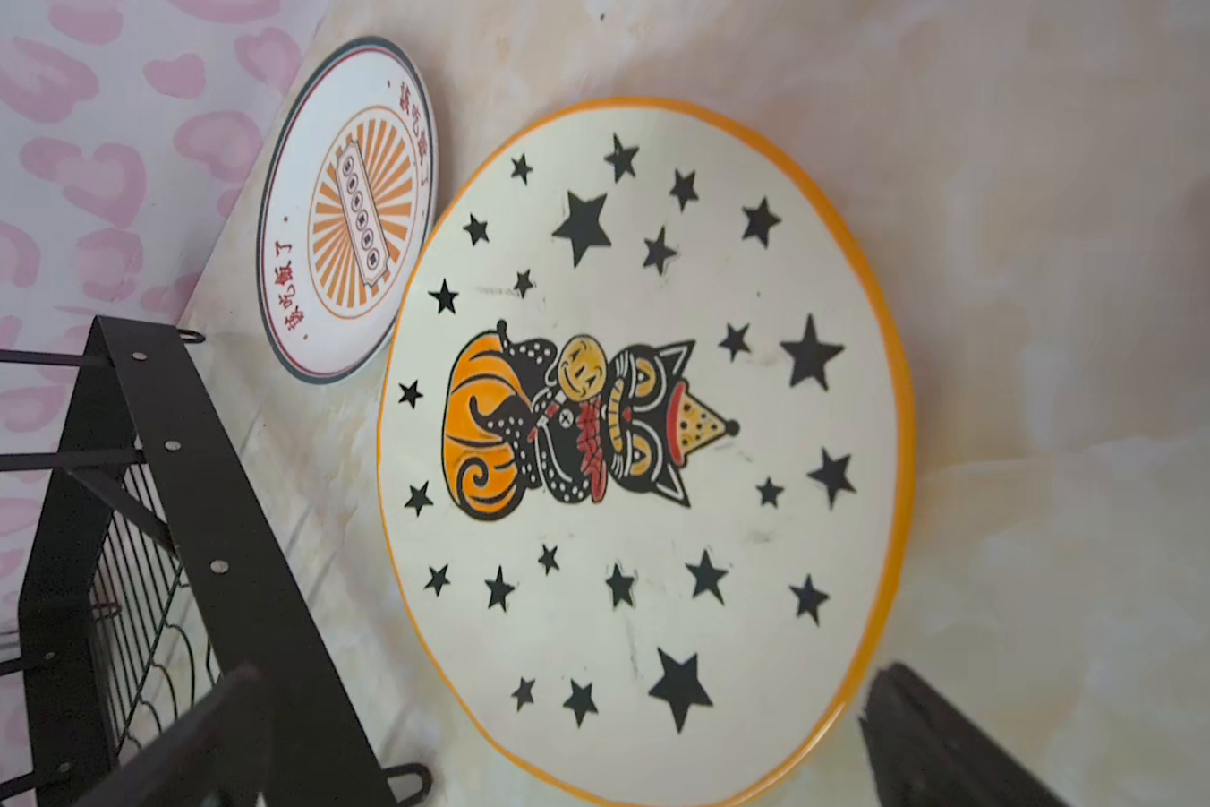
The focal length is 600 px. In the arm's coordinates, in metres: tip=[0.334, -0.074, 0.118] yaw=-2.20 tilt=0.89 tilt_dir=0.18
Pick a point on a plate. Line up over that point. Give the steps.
Plate: pixel (648, 419)
Where the gripper would land: (792, 581)
Offset right in the picture ≈ -0.051 m
Offset up in the picture ≈ 0.043 m
Picture right, in the arm's axes = (cos(yaw), sin(yaw)) = (cos(-2.20), sin(-2.20)) = (-0.589, -0.808)
Picture up, in the arm's axes = (-sin(yaw), cos(yaw)) = (0.808, -0.589)
Move = offset right × picture right + offset up × picture up = -0.051 × (-0.589, -0.808) + 0.043 × (0.808, -0.589) = (0.065, 0.016) m
New position = tip + move = (0.334, -0.074) + (0.065, 0.016) = (0.399, -0.058) m
Length of the move = √(0.065² + 0.016²) = 0.067 m
Lined up already (within 0.02 m)? 0.067 ≥ 0.02, so no
